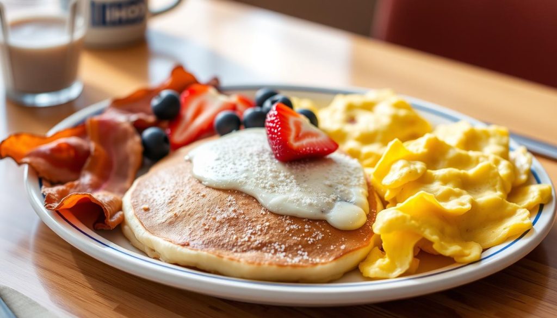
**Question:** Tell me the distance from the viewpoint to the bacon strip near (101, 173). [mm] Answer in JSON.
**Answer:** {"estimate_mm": 478}

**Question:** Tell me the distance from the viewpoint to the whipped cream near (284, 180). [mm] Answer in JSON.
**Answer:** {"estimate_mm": 435}

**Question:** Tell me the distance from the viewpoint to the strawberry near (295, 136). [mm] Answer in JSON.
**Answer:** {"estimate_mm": 453}

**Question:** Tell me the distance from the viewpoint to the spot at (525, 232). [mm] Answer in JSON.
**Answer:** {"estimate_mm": 417}

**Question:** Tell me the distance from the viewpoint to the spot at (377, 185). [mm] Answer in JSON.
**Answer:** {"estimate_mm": 453}

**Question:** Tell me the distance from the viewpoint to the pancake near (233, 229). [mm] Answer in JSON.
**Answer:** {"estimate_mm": 411}

